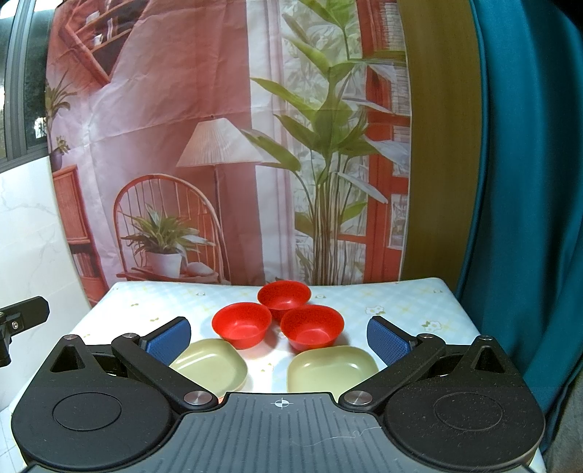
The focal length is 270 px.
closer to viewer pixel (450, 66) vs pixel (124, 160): pixel (450, 66)
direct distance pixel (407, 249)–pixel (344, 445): 75 centimetres
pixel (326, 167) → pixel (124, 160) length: 61 centimetres
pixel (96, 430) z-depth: 4 centimetres
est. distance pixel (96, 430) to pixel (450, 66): 87 centimetres
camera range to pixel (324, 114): 59 centimetres
